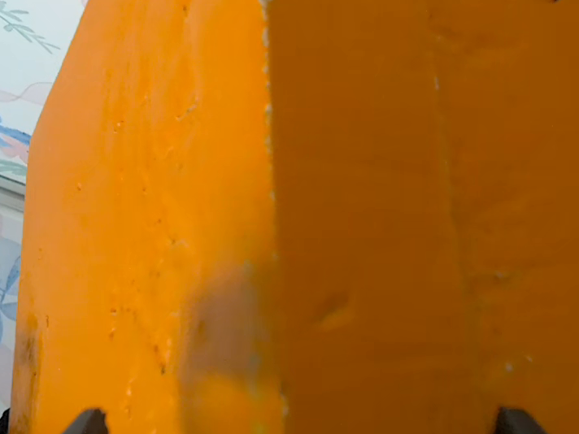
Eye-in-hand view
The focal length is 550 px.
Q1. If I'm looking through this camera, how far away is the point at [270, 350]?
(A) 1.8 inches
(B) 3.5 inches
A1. B

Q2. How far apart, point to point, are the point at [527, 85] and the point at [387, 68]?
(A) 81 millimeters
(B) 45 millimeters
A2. B

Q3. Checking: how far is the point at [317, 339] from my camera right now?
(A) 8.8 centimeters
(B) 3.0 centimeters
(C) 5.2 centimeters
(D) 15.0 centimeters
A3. A

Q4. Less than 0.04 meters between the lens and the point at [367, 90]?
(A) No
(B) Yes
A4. A

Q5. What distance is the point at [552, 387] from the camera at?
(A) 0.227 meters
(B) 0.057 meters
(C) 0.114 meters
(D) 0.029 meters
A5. C

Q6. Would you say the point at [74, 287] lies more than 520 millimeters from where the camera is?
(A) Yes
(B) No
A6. B

